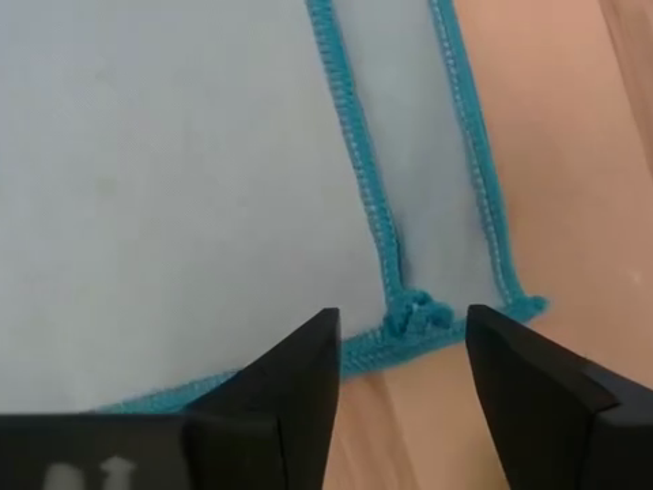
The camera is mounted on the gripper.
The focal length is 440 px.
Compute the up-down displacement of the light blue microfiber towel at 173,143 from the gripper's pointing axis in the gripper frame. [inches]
1.6 inches up
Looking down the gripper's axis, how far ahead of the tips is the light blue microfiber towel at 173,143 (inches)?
~1.3 inches
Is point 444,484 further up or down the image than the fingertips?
down
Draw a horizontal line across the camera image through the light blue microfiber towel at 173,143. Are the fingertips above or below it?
below
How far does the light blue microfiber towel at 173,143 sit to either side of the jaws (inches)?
2.5 inches to the left
